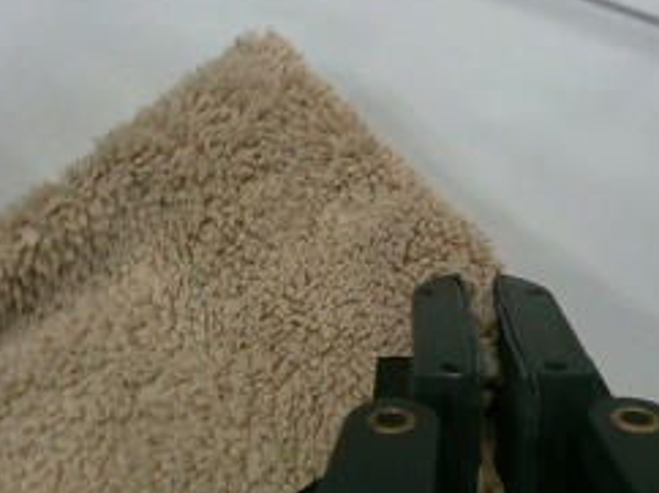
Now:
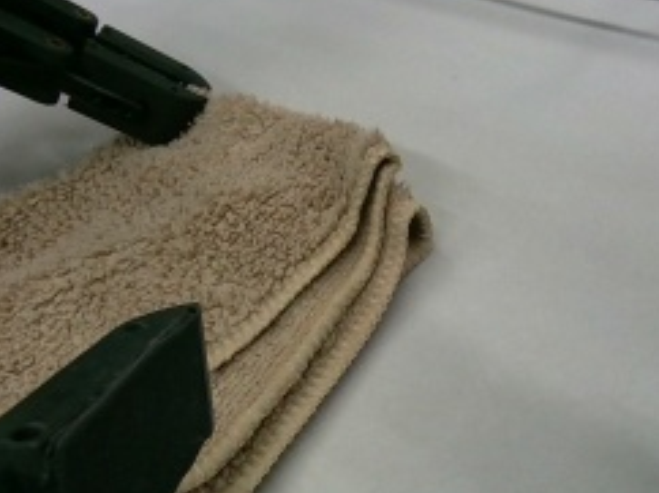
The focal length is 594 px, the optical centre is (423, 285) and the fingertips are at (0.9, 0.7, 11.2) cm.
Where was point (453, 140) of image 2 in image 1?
[483, 173]
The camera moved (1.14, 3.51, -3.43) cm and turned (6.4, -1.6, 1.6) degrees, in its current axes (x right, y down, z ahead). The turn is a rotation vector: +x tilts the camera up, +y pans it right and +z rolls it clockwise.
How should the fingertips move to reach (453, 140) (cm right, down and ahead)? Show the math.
In image 1: (483, 173)
Lens distortion: small
With the camera's turn undone = (483, 173) rotated by (-6.4, 1.6, -1.6) degrees = (497, 238)
Shift in y = 238 - 140 = 98 px
Pixels from centre = 238 - 285 = -47 px
Depth = (focal length · move down - pixels from centre · move ahead) / shift = (594 · 3.51 - (-47) · (-3.43)) / 98 = (2084.94 - 161.21) / 98 = 1923.73 / 98 = 19.6 cm
Right of the camera = (x - centre x) · depth / focal length = (453 - 423) · 19.6 / 594 = 1.0 cm
Down from the camera = (y - centre y) · depth / focal length = (140 - 285) · 19.6 / 594 = -4.8 cm
From the fingertips = (right, down, depth) - fingertips = (1.0, -4.8, 19.6) - (0.9, 0.7, 11.2) = (0.1, -5.5, 8.4) cm
If I closed now, would that point be between the fingertips? no
